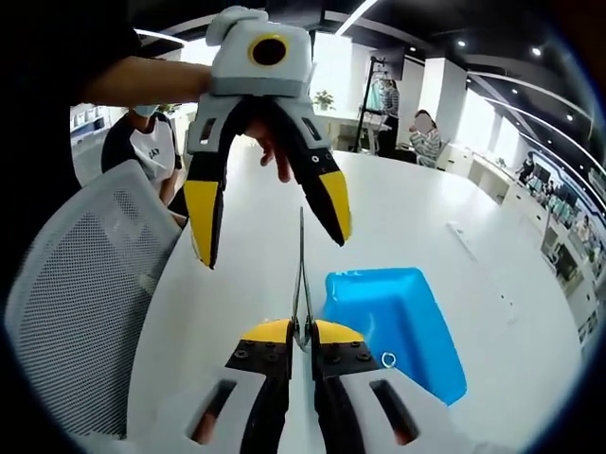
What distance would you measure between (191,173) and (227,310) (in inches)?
6.48

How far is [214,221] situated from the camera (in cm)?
10.1

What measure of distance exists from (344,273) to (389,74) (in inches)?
76.48

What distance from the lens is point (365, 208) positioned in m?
0.409

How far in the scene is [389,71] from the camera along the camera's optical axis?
4.094 feet

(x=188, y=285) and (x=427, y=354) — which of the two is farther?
(x=188, y=285)

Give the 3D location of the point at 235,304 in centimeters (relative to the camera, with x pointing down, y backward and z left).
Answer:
(8.7, -21.6, 8.2)

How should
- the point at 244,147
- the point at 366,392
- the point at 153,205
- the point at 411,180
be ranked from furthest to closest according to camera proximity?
the point at 244,147 > the point at 411,180 > the point at 153,205 > the point at 366,392

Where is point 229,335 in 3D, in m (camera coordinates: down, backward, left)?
(0.113, -0.184, 0.081)

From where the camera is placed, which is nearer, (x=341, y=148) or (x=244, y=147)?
(x=244, y=147)

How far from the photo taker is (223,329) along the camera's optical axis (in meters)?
0.187

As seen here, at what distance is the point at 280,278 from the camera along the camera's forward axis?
254mm

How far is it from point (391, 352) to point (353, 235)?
20.5 cm

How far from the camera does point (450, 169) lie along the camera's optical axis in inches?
109.69

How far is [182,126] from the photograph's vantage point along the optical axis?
2548mm

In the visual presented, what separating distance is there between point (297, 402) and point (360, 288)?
5.62 inches

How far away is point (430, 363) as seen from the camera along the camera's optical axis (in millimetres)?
151
